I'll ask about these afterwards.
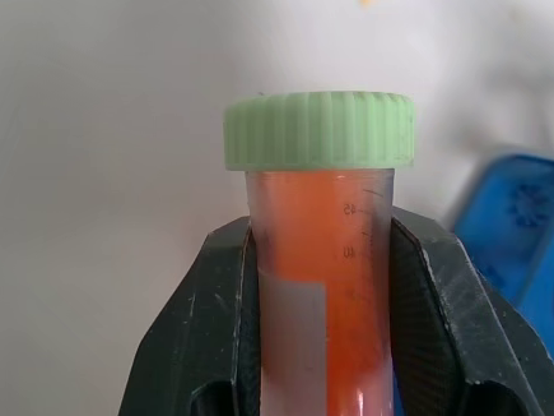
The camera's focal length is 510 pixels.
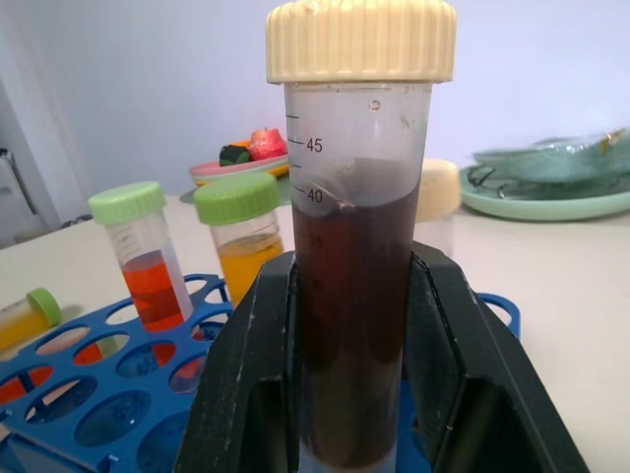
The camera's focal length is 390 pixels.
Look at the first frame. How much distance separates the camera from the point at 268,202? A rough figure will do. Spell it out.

eight centimetres

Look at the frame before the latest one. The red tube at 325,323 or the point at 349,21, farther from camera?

the point at 349,21

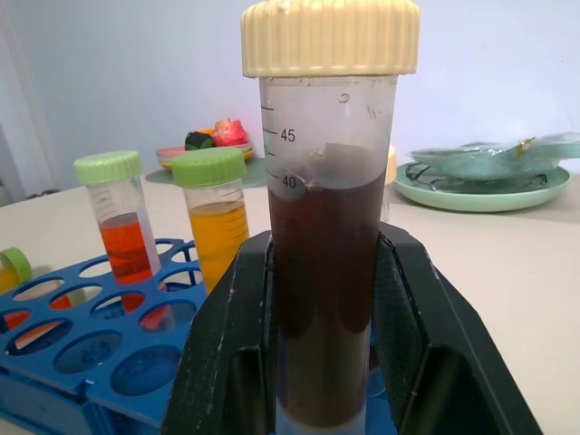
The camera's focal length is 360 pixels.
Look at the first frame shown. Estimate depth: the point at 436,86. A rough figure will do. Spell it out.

eighteen centimetres

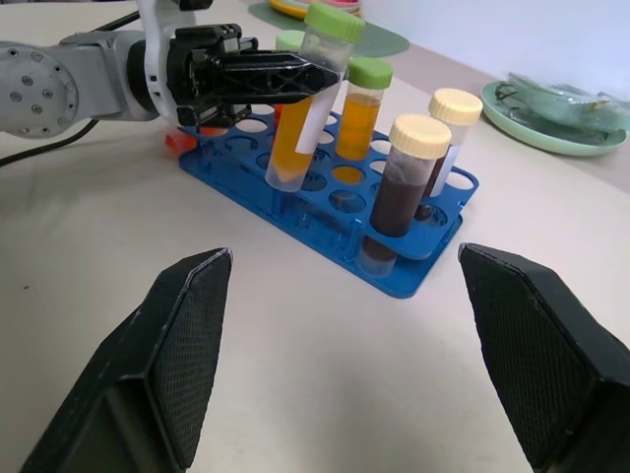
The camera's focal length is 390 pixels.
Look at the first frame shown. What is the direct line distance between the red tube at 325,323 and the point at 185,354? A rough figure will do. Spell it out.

three centimetres

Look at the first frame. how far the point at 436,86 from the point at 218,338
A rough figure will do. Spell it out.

fifteen centimetres

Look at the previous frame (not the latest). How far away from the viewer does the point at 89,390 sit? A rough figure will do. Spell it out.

thirteen centimetres

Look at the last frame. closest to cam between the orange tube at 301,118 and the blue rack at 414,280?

the orange tube

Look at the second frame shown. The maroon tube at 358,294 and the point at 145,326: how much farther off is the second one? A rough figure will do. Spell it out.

fourteen centimetres

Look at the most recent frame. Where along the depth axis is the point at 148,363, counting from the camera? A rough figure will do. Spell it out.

six centimetres

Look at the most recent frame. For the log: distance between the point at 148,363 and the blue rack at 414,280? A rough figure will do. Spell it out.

twenty-five centimetres

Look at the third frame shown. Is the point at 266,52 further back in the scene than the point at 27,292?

no

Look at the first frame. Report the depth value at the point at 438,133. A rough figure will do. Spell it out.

eighteen centimetres

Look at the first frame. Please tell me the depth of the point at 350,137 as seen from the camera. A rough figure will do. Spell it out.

eight centimetres

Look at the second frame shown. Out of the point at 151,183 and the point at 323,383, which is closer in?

the point at 323,383

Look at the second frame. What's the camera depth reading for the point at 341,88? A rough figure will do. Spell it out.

seven centimetres

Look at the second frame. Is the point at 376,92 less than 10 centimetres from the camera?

yes

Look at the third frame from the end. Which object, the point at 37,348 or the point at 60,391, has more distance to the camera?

the point at 37,348

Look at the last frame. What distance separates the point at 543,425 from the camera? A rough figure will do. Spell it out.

seven centimetres

